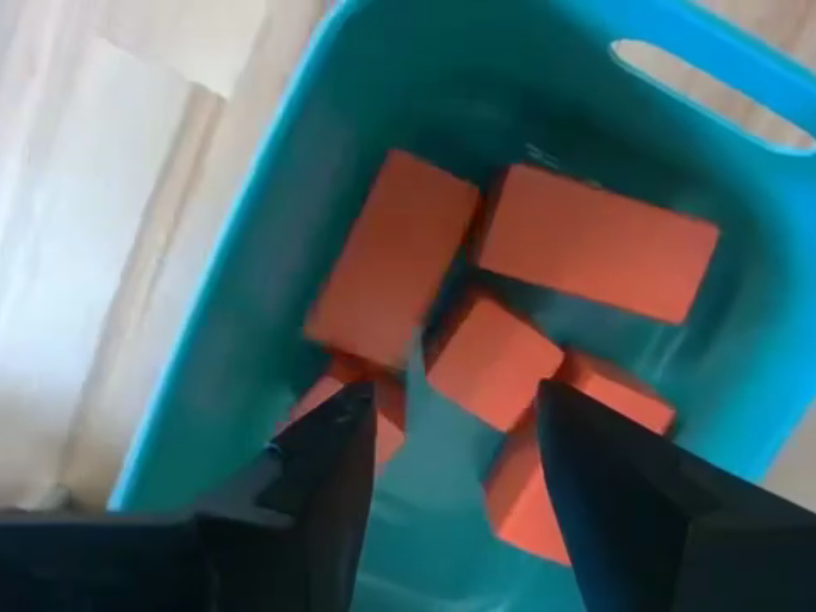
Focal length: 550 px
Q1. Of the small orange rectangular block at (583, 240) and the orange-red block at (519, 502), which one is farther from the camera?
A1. orange-red block

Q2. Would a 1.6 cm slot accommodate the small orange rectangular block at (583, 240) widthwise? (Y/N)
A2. N

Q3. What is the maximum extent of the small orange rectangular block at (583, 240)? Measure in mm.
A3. 60

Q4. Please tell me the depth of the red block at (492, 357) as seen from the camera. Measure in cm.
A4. 16.4

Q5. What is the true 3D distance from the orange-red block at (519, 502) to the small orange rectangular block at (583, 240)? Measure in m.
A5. 0.083

